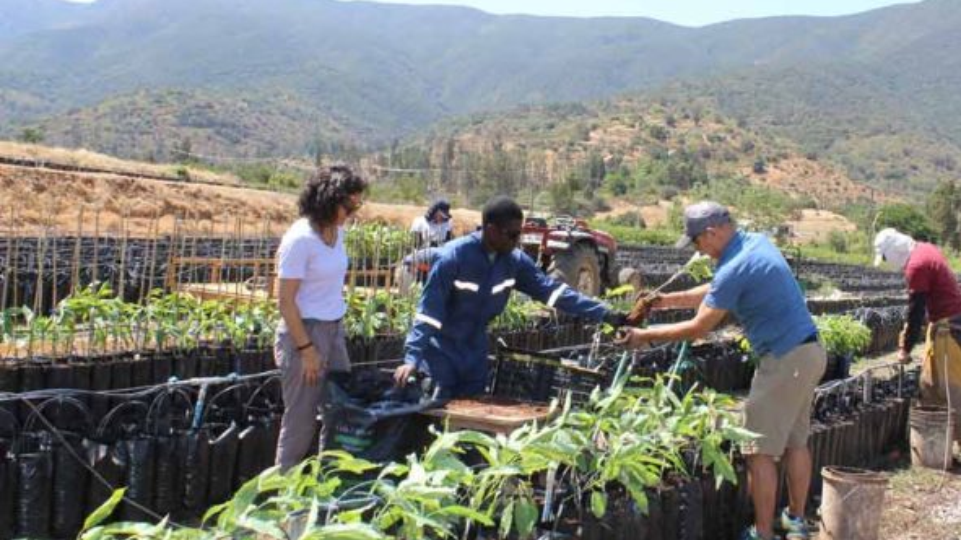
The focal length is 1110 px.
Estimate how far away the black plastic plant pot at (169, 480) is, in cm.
524.6
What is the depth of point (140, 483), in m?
5.129
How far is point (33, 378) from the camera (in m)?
6.770
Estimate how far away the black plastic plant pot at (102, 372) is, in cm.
706.2
